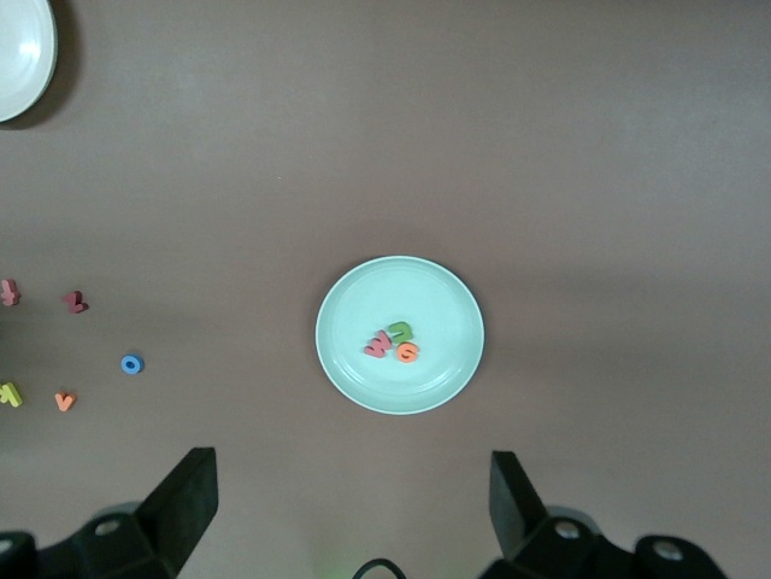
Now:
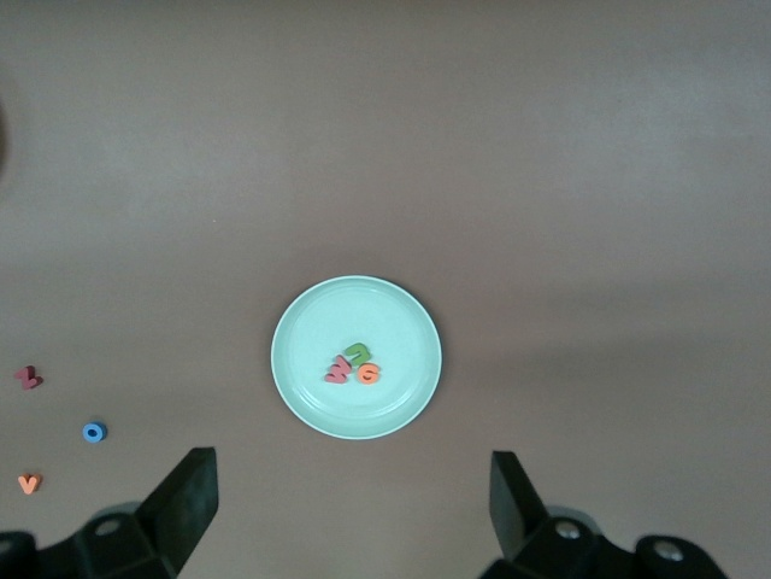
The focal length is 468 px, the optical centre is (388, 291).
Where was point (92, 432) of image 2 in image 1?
[130, 364]
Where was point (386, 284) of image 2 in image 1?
[439, 268]
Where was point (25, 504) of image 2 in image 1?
[59, 420]
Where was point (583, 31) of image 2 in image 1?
[693, 44]
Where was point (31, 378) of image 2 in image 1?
[78, 303]
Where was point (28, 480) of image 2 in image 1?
[64, 398]
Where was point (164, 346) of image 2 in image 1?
[211, 294]
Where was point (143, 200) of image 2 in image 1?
[212, 146]
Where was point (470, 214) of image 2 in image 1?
[537, 213]
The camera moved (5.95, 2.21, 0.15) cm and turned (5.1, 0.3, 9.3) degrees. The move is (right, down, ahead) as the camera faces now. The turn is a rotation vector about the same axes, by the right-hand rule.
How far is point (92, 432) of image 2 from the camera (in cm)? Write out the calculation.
Match in image 1: (130, 364)
Lens distortion: small
Without the rotation = (130, 364) rotated by (-5.1, -0.3, -9.3) degrees = (140, 450)
Parallax in x = 140 - 92 = 48 px
Pixels from centre = 140 - 388 = -248 px
Depth = (focal length × move right - pixels from centre × move ahead) / parallax = (468 × 5.95 - (-248) × 0.15) / 48 = (2784.6 - (-37.2)) / 48 = 2821.8 / 48 = 58.8 cm
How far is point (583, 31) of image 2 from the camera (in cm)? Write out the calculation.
Match in image 1: (693, 44)
Lens distortion: small
Without the rotation = (693, 44) rotated by (-5.1, -0.3, -9.3) degrees = (637, 53)
Parallax in x = 637 - 583 = 54 px
Pixels from centre = 637 - 388 = 249 px
Depth = (focal length × move right - pixels from centre × move ahead) / parallax = (468 × 5.95 - 249 × 0.15) / 54 = (2784.6 - 37.35) / 54 = 2747.25 / 54 = 50.9 cm
